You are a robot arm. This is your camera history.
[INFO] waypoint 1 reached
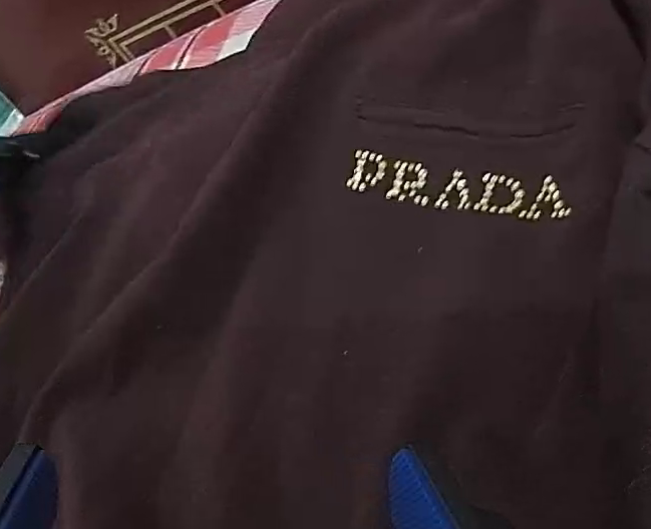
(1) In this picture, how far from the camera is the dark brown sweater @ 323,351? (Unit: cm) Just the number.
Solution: 18.6
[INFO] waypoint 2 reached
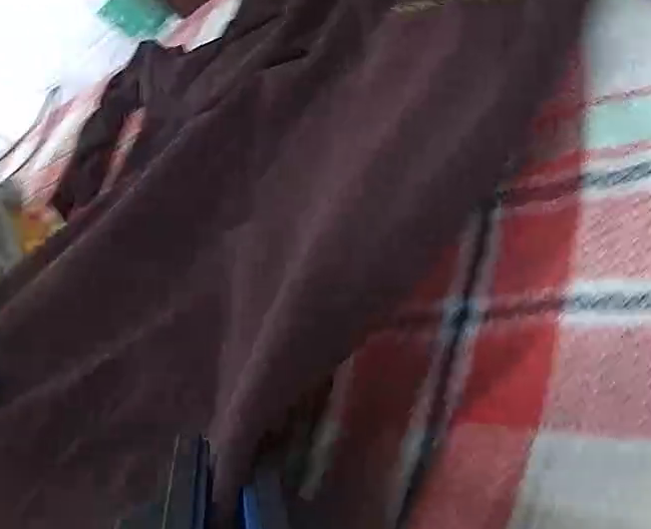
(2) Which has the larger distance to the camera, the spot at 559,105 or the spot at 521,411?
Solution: spot at 559,105
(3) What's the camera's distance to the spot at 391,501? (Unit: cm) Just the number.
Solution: 17.7
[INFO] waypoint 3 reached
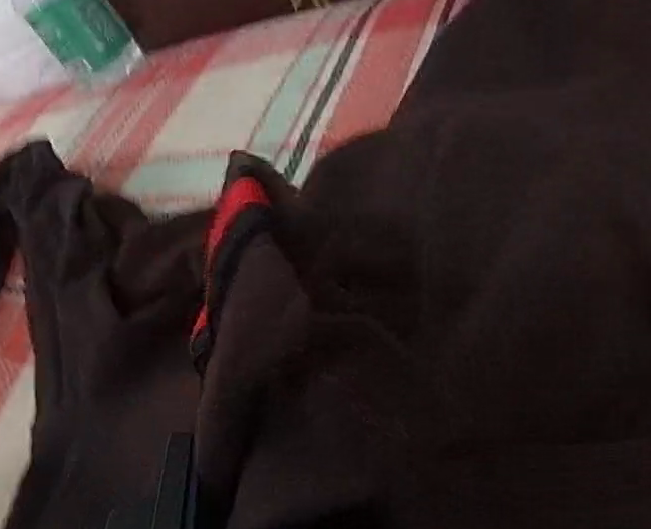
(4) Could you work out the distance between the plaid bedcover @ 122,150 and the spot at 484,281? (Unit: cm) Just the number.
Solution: 27.4
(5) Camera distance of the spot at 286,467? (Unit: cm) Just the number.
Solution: 9.6
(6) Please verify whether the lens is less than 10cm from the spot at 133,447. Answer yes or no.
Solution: No.
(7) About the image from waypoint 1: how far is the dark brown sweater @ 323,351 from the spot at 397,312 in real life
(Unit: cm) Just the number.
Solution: 2.5
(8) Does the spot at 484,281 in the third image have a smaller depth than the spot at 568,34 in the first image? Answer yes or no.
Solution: Yes.
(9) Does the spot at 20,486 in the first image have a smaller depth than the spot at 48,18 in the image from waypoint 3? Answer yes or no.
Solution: Yes.
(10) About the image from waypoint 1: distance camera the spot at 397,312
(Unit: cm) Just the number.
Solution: 18.1
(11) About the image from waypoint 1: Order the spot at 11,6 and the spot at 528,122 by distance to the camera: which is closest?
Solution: spot at 528,122
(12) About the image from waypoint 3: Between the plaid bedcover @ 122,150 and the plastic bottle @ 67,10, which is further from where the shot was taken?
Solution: plastic bottle
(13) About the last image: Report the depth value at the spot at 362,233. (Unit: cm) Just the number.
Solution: 16.7
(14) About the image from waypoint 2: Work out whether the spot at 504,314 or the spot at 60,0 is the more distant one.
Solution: spot at 60,0
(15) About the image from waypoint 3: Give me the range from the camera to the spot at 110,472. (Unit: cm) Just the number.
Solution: 18.3
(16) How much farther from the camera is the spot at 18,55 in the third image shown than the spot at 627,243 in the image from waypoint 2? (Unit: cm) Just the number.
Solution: 38.1
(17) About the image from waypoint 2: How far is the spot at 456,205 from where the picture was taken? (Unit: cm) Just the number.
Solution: 18.7
